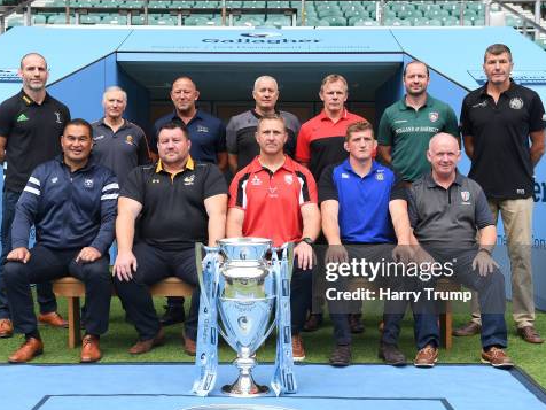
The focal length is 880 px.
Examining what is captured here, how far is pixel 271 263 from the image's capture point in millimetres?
4291

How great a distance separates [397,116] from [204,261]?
1.91 m

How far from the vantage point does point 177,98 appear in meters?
6.02

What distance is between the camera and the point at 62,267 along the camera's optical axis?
204 inches

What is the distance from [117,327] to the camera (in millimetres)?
5980

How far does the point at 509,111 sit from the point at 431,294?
1347mm

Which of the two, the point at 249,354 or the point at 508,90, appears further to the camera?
the point at 508,90

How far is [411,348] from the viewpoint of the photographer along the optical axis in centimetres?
536

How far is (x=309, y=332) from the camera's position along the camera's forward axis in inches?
230

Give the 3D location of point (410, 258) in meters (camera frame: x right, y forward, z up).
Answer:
(0.75, 4.87, -0.30)

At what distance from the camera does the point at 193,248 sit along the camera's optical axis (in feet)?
17.3

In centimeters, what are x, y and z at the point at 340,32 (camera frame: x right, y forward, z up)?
(70, 927, 180)

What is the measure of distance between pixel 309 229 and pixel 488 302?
1069 millimetres

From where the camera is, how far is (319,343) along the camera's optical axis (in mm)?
5497

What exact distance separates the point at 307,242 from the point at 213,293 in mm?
851

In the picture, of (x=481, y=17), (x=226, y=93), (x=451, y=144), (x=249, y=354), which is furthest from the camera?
(x=481, y=17)

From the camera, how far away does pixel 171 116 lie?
6281mm

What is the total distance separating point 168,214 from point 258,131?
747 millimetres

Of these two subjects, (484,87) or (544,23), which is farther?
(544,23)

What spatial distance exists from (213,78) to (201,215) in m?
4.49

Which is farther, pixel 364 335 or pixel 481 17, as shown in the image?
pixel 481 17

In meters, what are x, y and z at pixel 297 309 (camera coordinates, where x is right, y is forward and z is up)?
(0.14, 5.04, -0.60)

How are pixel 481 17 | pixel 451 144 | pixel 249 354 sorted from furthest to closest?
pixel 481 17 → pixel 451 144 → pixel 249 354
